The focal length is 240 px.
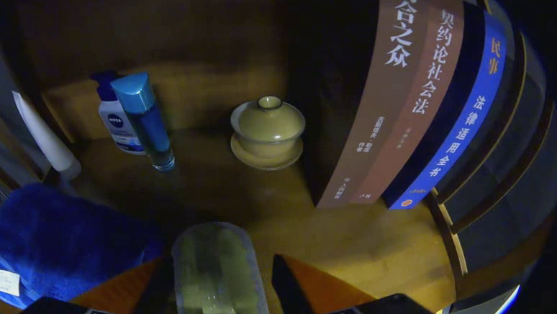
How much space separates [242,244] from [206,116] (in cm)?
21.3

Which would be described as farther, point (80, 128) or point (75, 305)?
point (80, 128)

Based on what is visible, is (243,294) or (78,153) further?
(78,153)

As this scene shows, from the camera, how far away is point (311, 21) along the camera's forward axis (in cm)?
20.3

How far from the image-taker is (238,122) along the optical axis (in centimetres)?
25.3

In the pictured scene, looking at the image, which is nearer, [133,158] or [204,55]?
[204,55]

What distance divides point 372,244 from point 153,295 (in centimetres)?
21.2

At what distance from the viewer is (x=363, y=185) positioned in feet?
0.74

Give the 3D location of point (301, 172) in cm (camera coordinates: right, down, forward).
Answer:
(2.8, 2.1, 28.3)

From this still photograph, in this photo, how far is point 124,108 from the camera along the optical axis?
18.2 cm

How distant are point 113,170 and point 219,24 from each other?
0.25 meters

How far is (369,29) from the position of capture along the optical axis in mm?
112

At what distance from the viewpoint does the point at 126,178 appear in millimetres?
250

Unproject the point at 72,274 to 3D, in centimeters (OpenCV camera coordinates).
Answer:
(-15.1, 10.6, 10.5)

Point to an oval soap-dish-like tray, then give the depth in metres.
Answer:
(219, 281), 0.147 metres

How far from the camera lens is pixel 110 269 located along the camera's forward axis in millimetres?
123

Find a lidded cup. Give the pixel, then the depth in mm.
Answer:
[268,132], 237 mm

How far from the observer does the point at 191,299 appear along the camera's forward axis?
0.14 metres

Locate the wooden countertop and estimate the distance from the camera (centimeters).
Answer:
[370, 245], 22.0 centimeters

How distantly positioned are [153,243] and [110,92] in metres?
0.18
